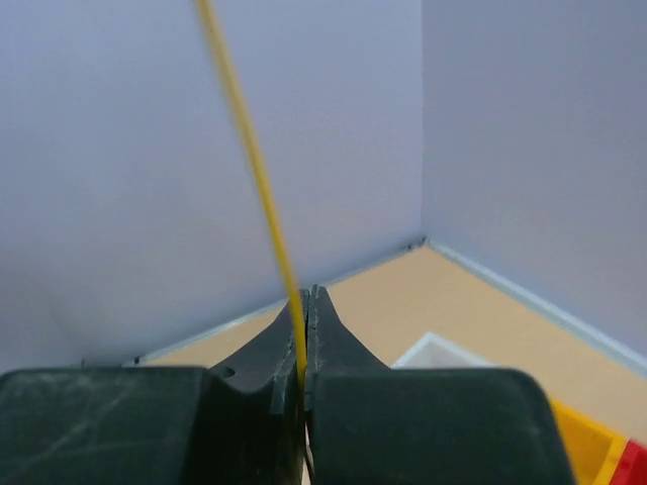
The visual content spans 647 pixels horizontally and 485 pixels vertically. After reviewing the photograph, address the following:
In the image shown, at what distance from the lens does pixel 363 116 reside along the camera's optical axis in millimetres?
738

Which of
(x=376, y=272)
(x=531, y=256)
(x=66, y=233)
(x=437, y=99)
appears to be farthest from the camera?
(x=376, y=272)

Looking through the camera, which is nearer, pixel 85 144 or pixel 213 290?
pixel 85 144

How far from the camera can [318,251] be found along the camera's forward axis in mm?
816

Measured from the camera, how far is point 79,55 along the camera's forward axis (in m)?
0.499

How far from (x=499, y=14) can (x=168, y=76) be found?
1.606ft

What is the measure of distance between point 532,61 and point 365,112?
28.1 centimetres

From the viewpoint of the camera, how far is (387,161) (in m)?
0.807

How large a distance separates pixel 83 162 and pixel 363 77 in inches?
18.47

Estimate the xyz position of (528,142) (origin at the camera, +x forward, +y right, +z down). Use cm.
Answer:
(61.6, 31.5, -15.9)

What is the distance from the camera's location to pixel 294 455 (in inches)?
2.53

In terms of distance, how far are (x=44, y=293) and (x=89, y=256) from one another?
0.085m

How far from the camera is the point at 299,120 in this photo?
0.681m

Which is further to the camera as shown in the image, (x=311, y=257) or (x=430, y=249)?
(x=430, y=249)

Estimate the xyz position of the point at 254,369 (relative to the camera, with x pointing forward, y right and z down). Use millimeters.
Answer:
(75, -13, 23)

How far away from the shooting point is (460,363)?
51.3cm

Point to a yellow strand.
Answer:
(255, 167)

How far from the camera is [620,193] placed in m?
0.523
